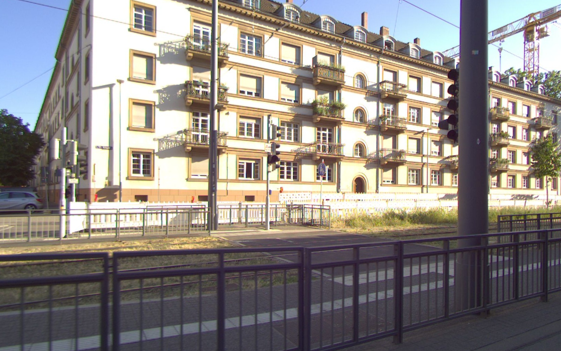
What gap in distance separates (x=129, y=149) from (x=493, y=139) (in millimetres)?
41031

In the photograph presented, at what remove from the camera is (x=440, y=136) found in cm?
3801

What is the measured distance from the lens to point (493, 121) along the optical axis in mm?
43464

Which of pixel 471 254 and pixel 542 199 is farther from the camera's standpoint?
pixel 542 199

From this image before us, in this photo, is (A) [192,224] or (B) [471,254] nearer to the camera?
(B) [471,254]

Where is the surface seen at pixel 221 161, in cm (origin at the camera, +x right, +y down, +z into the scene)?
(-442, -98, 2601)

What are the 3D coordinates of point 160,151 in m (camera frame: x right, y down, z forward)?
(-8.28, -1.60, 24.04)

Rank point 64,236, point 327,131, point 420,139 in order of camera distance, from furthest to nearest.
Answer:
point 420,139, point 327,131, point 64,236

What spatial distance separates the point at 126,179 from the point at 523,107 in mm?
51009

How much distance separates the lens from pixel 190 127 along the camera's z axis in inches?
956

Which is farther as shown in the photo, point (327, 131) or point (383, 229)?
point (327, 131)

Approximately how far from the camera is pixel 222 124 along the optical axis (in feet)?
85.9

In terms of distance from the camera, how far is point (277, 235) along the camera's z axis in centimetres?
1114

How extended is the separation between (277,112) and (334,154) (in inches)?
246

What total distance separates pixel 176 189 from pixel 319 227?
46.0 feet

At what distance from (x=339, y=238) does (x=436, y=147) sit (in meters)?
32.1

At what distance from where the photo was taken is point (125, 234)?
10.5 metres

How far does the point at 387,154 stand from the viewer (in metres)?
34.2

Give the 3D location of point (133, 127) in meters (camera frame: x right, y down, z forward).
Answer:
(-9.77, -3.04, 23.26)

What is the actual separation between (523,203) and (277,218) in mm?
22011

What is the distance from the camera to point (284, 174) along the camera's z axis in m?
28.8

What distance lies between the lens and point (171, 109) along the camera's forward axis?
24.4 meters

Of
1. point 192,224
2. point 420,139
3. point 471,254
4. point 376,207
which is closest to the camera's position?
point 471,254
